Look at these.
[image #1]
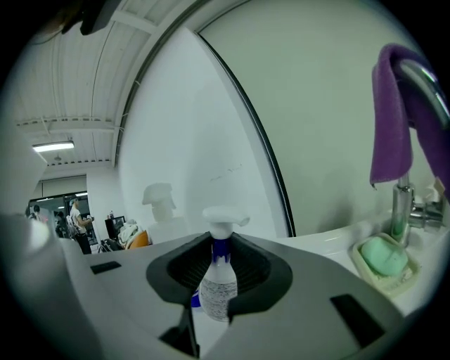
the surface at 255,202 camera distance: 250 mm
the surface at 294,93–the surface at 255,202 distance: 425 mm
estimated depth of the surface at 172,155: 426 mm
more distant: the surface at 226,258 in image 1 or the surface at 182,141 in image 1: the surface at 182,141 in image 1
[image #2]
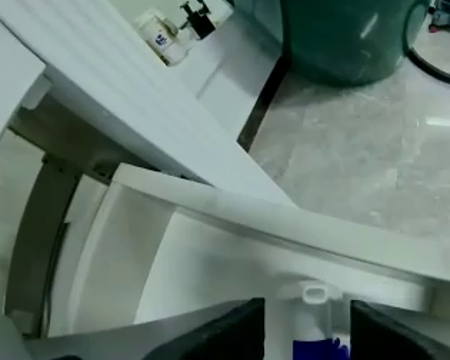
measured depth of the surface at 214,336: 66 mm
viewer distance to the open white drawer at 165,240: 190 mm
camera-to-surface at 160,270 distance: 179 mm
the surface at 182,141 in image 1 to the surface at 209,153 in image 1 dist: 154 mm
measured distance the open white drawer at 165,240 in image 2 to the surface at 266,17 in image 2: 659 mm
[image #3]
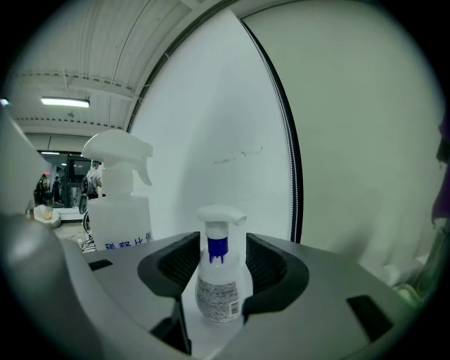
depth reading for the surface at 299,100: 248 mm
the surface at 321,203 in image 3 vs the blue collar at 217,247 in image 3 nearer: the blue collar at 217,247 in image 3
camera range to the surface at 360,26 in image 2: 459 mm
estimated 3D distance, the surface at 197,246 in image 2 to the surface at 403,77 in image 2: 962 mm
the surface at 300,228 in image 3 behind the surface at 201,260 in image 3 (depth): 165 mm
